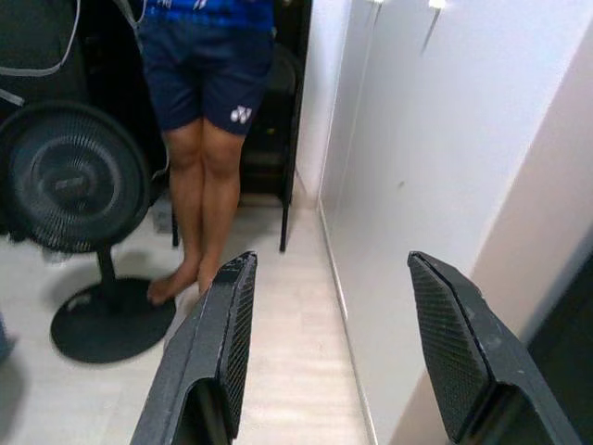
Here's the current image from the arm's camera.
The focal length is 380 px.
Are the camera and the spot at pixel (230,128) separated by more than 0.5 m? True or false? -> true
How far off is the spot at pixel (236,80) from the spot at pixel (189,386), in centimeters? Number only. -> 95.9
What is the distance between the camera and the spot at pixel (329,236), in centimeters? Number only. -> 147.2
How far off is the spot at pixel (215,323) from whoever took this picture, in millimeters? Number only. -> 78
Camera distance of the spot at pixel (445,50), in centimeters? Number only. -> 59.7
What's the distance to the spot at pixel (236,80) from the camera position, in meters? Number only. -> 0.938
